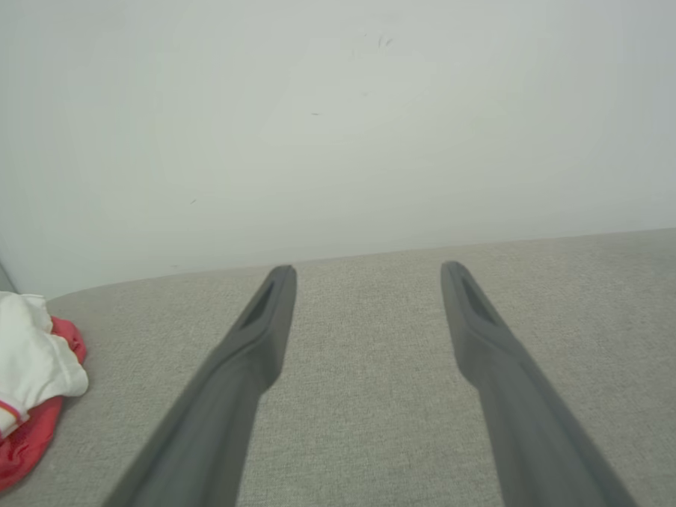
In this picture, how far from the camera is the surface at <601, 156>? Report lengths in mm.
about 567 millimetres

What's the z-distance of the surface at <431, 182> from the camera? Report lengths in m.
about 0.589 metres

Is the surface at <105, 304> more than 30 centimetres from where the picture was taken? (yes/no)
yes

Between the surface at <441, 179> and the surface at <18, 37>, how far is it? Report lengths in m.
about 0.617 metres

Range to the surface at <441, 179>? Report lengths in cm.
about 58.6 centimetres

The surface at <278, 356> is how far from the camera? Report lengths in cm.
about 8.8 centimetres

